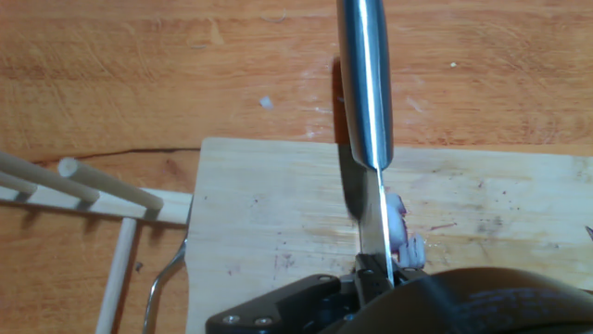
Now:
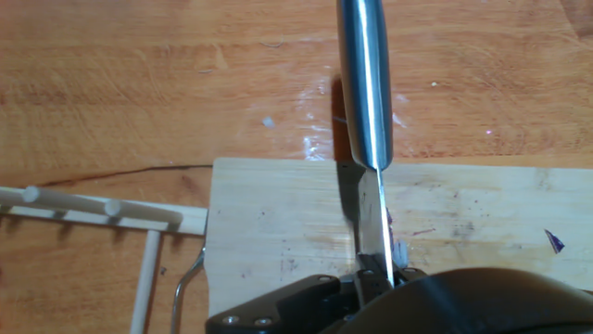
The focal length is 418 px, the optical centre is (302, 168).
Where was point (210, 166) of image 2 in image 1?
[199, 149]
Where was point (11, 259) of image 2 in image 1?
out of view
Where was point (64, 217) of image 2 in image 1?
[28, 200]
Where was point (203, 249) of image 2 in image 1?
[185, 240]
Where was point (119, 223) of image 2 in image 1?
[91, 208]
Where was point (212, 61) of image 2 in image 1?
[207, 36]
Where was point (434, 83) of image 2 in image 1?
[453, 64]
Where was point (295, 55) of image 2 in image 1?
[298, 31]
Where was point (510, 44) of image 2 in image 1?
[537, 25]
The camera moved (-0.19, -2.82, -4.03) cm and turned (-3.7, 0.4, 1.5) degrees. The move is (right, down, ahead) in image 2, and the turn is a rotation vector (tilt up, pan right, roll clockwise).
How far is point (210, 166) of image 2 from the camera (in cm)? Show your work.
Same point in image 1: (199, 149)
Lens distortion: small
Without the rotation = (199, 149) rotated by (3.7, -0.4, -1.5) degrees = (195, 125)
Parallax in y = 125 - 166 = -41 px
Pixels from centre = 125 - 168 = -43 px
Depth = (focal length * move down - pixels from centre * move ahead) / parallax = (418 * (-2.82) - (-43) * (-4.03)) / (-41) = (-1178.76 - 173.29) / (-41) = -1352.05 / (-41) = 33.0 cm
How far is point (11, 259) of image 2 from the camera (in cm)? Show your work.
Same point in image 1: out of view, so can't triangulate
Estimated depth ~ 32.3 cm
